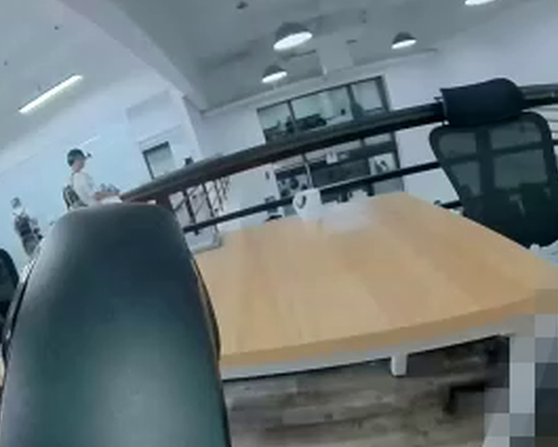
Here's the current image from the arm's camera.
Calculate the distance from the spot at pixel column 173, row 85 to the handset seen at column 104, row 386. Answer in m. around 4.931m
Depth estimate for the spot at pixel column 125, row 129, please. Answer in m. around 4.930m
Distance of the spot at pixel column 177, row 298 relative to the spot at pixel column 95, row 346? Answer in m. around 0.028m
Estimate the camera's range to the handset seen at column 104, row 386. Answer in m. around 0.065m
Let me know the depth of the spot at pixel column 319, row 146. Answer in m. around 1.356m
From the camera's viewpoint, is the spot at pixel column 112, row 422 closer in than the spot at pixel column 266, row 186? Write 1 for yes and 0 for no. 1
For this image, determine the depth of the spot at pixel column 177, row 298. Answer in m. around 0.088m
